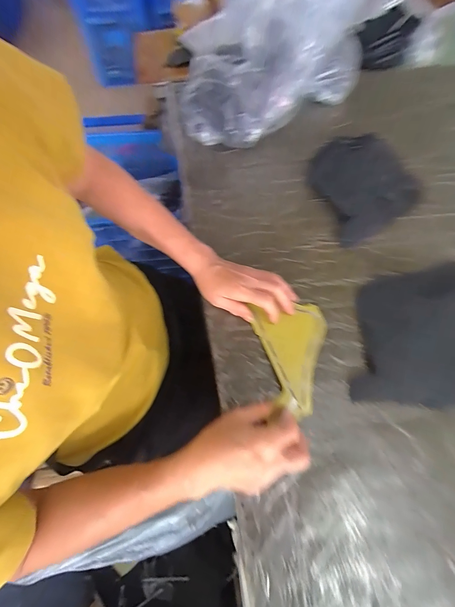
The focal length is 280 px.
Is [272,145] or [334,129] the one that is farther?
[334,129]

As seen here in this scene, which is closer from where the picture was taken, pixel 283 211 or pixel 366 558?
pixel 366 558

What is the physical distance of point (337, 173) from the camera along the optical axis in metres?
0.535

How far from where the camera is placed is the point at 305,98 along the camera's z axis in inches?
26.29

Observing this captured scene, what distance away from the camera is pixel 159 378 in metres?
0.402

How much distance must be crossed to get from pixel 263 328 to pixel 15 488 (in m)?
0.308

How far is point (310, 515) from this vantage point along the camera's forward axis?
0.301 meters

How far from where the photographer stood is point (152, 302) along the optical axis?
43.6 cm

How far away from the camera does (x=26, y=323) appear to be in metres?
0.215

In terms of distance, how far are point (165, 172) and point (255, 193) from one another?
2.097 feet

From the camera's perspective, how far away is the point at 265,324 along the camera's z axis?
403 mm

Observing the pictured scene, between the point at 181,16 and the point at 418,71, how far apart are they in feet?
2.306

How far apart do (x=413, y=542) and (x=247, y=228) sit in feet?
1.518

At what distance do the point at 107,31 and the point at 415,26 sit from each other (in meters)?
1.813

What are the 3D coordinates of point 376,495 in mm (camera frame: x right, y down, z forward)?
(168, 216, 314)

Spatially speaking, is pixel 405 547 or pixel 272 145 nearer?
pixel 405 547

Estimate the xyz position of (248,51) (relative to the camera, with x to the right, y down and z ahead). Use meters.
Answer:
(0.040, -0.475, 0.524)

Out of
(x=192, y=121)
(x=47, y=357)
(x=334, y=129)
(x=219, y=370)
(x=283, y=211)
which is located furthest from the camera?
(x=334, y=129)

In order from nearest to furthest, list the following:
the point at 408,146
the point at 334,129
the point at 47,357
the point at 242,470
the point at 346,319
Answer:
the point at 47,357 → the point at 242,470 → the point at 346,319 → the point at 334,129 → the point at 408,146

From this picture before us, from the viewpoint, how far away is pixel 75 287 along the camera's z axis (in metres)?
0.262

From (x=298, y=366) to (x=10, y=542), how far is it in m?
0.334

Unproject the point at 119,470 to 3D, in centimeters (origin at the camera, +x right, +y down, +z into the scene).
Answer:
(-12.5, 19.3, 32.3)

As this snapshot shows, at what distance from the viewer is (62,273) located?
0.248 metres
